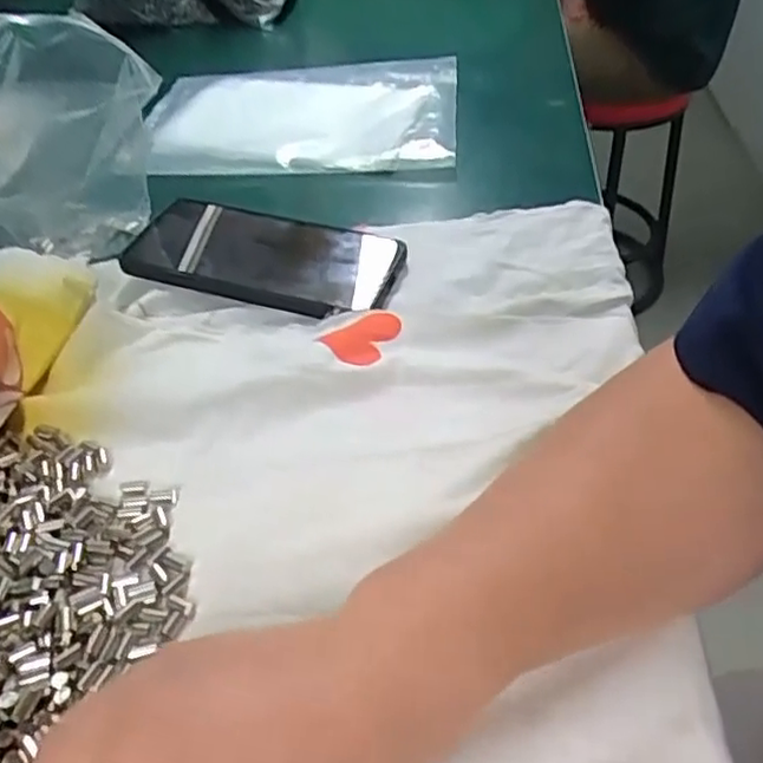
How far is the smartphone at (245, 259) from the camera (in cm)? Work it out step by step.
Edges: (133, 240), (393, 288)
Real span across the view ≈ 16.0 cm
Apparent span = √((393 - 133)² + (288 - 240)²) = 264 px
Focal length ≈ 770 px
Depth = focal length · real span / apparent span = 770 · 16.0 / 264 = 46.7 cm
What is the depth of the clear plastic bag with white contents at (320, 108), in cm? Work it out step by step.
Edges: (149, 132), (456, 112)
Real span across the view ≈ 25.4 cm
Apparent span = √((456 - 149)² + (132 - 112)²) = 308 px
Depth = focal length · real span / apparent span = 770 · 25.4 / 308 = 63.5 cm
